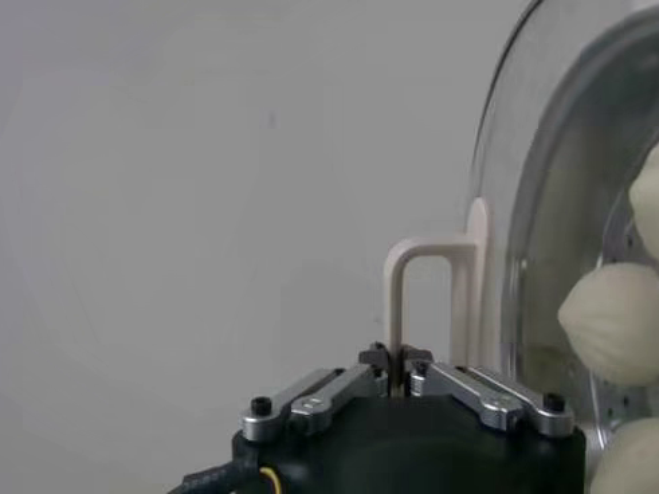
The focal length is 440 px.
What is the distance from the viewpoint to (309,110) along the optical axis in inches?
19.51

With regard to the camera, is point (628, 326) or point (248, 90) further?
point (248, 90)

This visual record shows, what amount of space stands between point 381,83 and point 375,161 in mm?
84

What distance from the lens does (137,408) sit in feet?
1.915

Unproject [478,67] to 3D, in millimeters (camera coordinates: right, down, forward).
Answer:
(163, -196, 468)

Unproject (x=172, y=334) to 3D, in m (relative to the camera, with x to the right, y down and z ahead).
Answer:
(-0.192, 0.109, 0.563)

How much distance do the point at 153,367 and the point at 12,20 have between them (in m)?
0.440

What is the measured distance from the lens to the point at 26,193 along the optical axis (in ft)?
1.879

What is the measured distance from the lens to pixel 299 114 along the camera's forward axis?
0.497m

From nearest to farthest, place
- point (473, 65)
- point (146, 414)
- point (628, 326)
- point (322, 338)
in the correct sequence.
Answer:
point (628, 326) → point (473, 65) → point (322, 338) → point (146, 414)

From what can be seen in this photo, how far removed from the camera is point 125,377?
0.581 m

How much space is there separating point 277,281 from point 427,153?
0.228 m

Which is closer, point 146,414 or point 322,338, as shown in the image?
point 322,338

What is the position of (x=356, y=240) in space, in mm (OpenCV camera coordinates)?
(32, -7, 509)

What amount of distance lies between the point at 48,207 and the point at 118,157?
4.39 inches

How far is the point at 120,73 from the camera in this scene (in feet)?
1.751

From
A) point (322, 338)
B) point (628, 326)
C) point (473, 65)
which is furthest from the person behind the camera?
point (322, 338)

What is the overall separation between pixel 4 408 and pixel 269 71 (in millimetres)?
552

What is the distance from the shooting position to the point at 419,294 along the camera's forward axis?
1.676 ft

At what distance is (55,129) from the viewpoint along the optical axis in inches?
21.89

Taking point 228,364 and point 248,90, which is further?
point 228,364

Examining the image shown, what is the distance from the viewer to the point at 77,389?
1.947 ft

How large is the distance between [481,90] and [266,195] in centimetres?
26.7
